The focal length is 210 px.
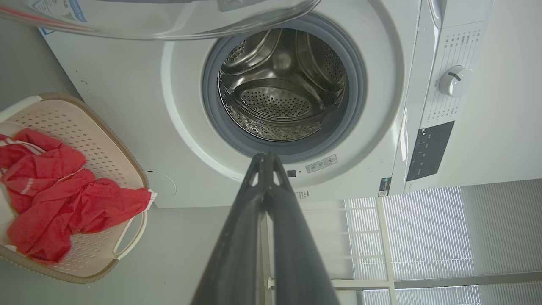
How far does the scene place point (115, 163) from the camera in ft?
1.512

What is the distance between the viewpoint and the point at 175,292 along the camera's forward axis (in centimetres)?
76.5

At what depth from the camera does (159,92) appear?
445 mm

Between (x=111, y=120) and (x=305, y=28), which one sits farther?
(x=111, y=120)

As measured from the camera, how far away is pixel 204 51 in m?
0.408

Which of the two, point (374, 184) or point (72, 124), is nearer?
point (72, 124)

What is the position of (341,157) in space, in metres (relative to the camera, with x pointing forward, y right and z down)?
(0.520, 0.182, 0.026)

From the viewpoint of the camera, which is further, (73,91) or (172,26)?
(73,91)

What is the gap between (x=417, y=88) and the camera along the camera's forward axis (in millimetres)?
401

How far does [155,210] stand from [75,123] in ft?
1.400

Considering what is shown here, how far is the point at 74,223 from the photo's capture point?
15.26 inches

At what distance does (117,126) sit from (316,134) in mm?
499

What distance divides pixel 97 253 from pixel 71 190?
0.438 ft

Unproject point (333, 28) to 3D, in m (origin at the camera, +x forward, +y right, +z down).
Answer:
(0.370, 0.116, -0.216)

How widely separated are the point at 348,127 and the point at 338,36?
19.3cm

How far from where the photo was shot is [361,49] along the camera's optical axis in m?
0.385

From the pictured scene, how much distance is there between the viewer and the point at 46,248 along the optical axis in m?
0.349

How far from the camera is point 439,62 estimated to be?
373 millimetres

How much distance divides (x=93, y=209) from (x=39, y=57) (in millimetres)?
347

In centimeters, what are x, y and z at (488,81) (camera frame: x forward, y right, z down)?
(39.7, 45.0, -13.5)

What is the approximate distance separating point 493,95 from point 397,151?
22.6 centimetres
